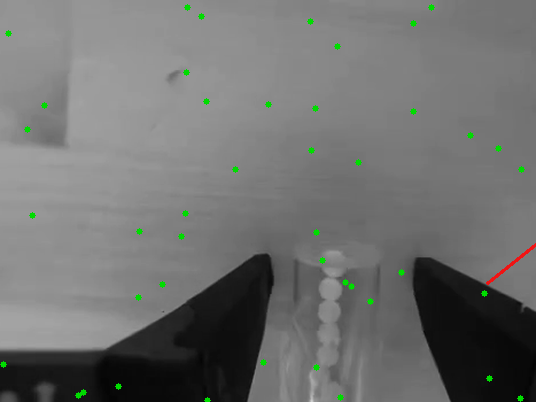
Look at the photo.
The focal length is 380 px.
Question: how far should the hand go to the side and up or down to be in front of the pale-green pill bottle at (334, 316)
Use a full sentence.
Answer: The in-plane displacement between the gripper axis and the pale-green pill bottle at (334, 316) amounts to 4 mm to the left and 10 mm down.

